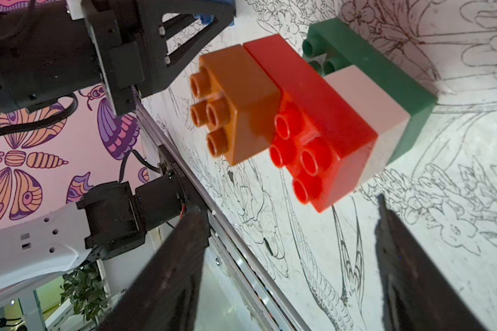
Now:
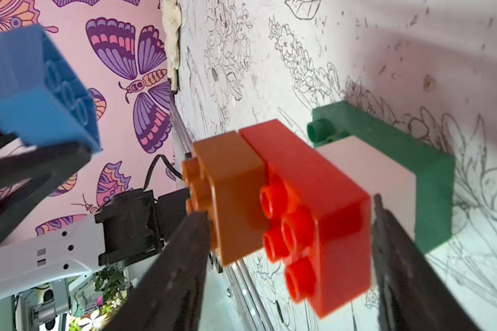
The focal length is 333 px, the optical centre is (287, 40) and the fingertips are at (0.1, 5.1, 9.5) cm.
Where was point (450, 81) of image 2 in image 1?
out of view
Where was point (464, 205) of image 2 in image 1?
[399, 44]
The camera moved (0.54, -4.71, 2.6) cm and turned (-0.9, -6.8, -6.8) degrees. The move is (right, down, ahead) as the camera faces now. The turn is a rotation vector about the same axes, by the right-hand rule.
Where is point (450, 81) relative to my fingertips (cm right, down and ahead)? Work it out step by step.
In image 1: out of view, so can't triangulate
Depth by eye ~ 11.5 cm
Right of the camera = (x - centre x) * depth / focal length = (450 - 287) * 11.5 / 333 = 5.6 cm
Down from the camera = (y - centre y) * depth / focal length = (81 - 40) * 11.5 / 333 = 1.4 cm
Offset = (right, down, depth) - fingertips = (5.6, 1.4, 11.5) - (0.1, 5.1, 9.5) = (5.5, -3.7, 2.0) cm
Between the fingers? no
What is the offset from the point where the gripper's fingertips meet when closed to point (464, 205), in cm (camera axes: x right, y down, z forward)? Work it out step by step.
In image 1: (399, 44)
Lens distortion: small
With the camera's turn undone = (399, 44) rotated by (0.9, 6.8, 6.8) degrees = (444, 55)
Parallax in y = 55 - 205 = -150 px
Pixels from centre = 55 - 40 = 15 px
Depth = (focal length * move down - pixels from centre * move ahead) / parallax = (333 * (-4.71) - 15 * 2.6) / (-150) = (-1568.43 - 39) / (-150) = -1607.43 / (-150) = 10.7 cm
Right of the camera ~ 5.7 cm
Down from the camera ~ 4.9 cm
Offset = (right, down, depth) - fingertips = (5.7, 4.9, 10.7) - (0.1, 5.1, 9.5) = (5.6, -0.2, 1.2) cm
Between the fingers? no
